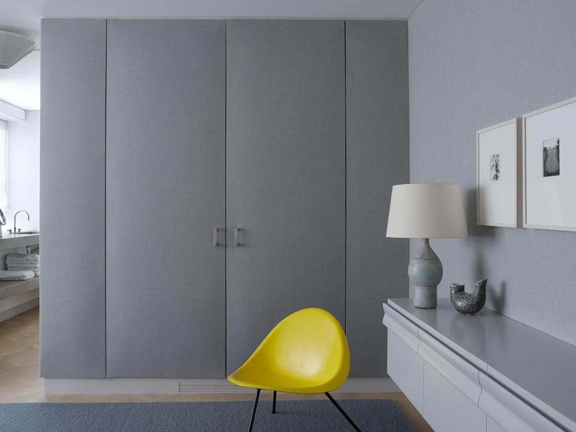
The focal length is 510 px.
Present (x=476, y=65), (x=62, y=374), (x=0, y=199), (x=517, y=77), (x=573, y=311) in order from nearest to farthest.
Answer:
(x=573, y=311) → (x=517, y=77) → (x=476, y=65) → (x=62, y=374) → (x=0, y=199)

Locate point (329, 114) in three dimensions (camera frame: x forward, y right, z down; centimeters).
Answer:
(363, 29, -71)

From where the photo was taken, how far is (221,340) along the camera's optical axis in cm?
353

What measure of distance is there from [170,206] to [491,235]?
2.09 meters

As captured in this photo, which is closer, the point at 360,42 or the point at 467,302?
the point at 467,302

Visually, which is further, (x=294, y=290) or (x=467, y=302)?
(x=294, y=290)

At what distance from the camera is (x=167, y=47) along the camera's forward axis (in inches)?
141

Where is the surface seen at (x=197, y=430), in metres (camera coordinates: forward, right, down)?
(2.90, -0.53, 1.26)

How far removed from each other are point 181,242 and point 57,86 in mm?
1392

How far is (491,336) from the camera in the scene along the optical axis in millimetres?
1975

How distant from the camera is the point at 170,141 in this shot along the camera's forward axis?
3544 millimetres

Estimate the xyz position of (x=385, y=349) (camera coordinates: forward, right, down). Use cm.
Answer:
(362, 69, 96)

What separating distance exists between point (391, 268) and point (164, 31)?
232 cm

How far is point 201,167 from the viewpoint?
3.56 m

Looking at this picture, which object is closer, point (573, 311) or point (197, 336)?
point (573, 311)

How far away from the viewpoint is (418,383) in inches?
91.9

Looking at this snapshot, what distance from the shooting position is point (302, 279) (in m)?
3.58

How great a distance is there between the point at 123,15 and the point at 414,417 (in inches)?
131

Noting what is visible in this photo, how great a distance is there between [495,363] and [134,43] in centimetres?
311

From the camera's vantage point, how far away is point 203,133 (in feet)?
11.7

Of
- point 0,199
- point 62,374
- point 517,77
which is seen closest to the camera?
point 517,77

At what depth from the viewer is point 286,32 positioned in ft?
11.9

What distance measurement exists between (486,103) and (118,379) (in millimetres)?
2935
